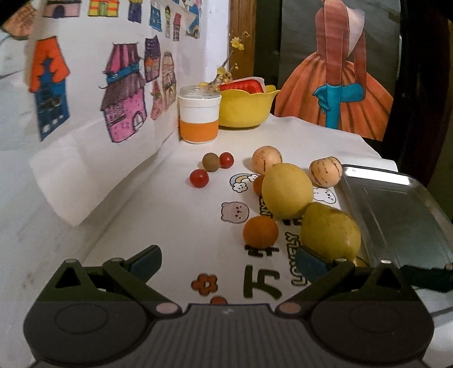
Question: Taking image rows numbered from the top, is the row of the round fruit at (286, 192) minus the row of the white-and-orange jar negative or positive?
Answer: positive

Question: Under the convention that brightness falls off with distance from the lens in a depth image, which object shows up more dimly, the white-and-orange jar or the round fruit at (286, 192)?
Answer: the white-and-orange jar

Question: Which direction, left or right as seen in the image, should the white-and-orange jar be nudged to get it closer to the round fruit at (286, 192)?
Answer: right

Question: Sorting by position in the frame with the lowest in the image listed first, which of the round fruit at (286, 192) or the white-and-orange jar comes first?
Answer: the round fruit

